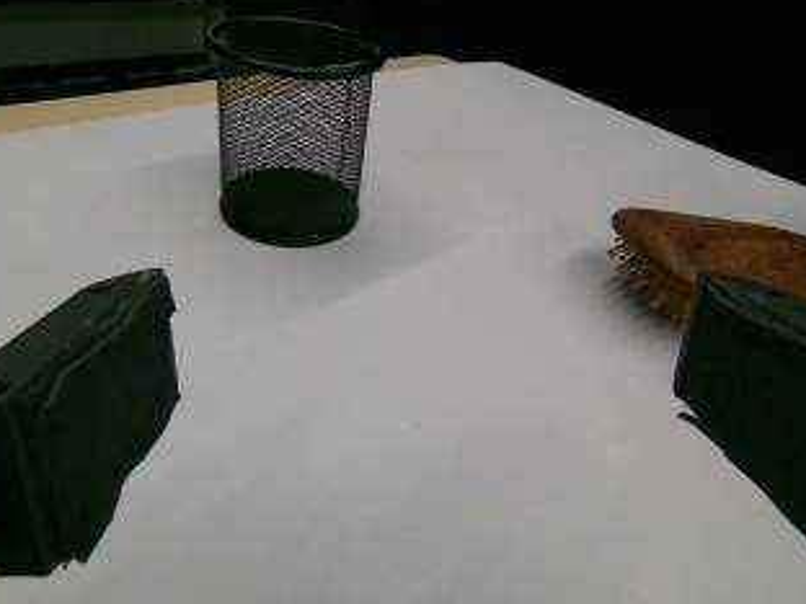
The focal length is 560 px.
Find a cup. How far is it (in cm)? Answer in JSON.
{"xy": [275, 171], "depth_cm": 28.4}
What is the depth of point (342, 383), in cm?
23.9
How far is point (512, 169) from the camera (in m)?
0.435
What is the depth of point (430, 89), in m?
0.556
